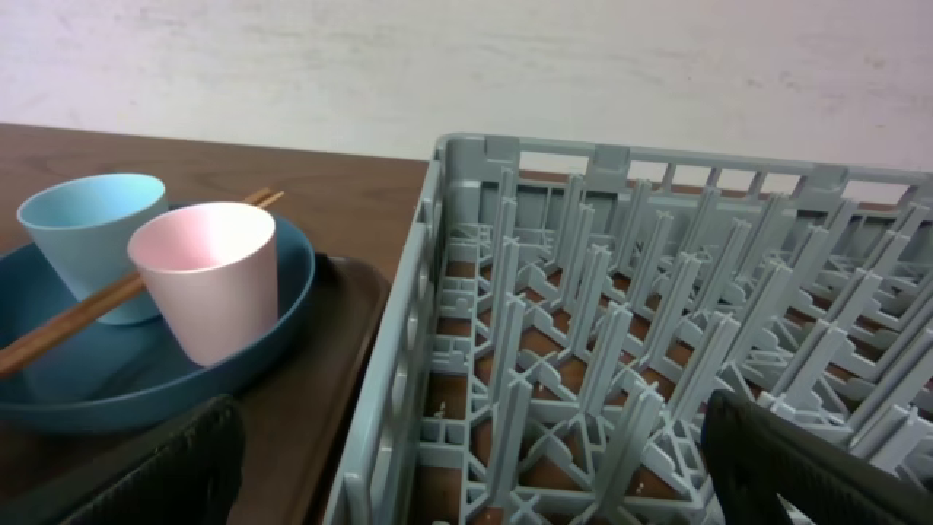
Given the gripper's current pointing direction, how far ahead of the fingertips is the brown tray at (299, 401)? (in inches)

~5.9 inches.

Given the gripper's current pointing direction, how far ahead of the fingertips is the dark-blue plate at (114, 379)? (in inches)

~6.0 inches.

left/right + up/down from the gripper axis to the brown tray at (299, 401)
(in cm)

Left: 9.8 centimeters; down: 12.3 centimeters.

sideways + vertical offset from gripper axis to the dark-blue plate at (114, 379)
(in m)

Left: 0.210 meters; down: 0.112 meters.

